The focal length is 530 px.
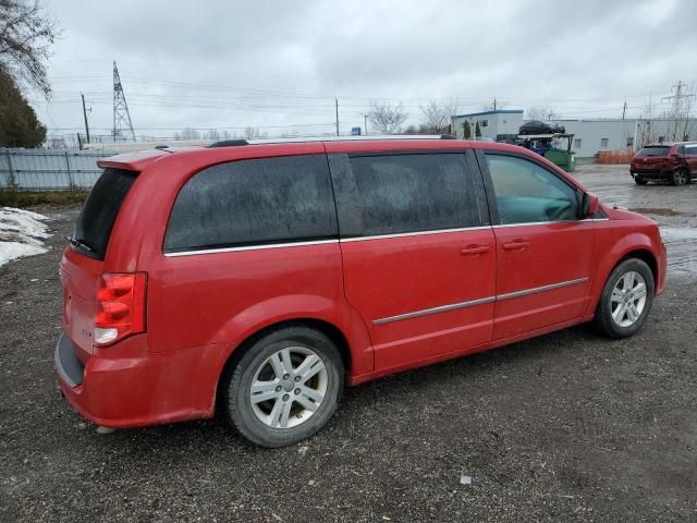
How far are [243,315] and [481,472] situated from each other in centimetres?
151

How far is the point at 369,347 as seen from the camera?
3270 mm

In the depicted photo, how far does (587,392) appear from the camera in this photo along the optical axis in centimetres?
369

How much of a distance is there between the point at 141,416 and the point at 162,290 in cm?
68

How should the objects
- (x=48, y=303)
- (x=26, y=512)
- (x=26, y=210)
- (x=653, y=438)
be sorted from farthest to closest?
(x=26, y=210) > (x=48, y=303) > (x=653, y=438) > (x=26, y=512)

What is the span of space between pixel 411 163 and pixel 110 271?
6.28 feet

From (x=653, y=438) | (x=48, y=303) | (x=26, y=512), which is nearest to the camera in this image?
(x=26, y=512)

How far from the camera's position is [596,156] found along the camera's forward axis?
156 ft

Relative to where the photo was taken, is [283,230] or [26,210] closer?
[283,230]

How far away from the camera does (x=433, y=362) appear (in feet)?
11.8

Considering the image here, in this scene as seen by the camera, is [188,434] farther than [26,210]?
No

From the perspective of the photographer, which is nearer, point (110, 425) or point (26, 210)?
point (110, 425)

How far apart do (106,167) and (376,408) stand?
228 centimetres

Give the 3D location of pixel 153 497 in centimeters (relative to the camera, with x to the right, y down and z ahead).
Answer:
(-98, 118, 267)

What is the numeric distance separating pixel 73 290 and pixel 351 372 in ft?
5.50

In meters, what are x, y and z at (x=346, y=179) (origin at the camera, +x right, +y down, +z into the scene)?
(-0.01, -0.49, 3.18)

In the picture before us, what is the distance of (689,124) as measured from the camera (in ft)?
190

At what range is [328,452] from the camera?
304 cm

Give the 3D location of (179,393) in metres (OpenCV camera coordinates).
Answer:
(-0.88, 0.69, 2.77)

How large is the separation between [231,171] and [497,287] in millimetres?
1976

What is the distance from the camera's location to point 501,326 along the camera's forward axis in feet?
12.5

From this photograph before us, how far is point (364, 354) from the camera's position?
326cm

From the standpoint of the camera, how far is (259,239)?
9.46 feet
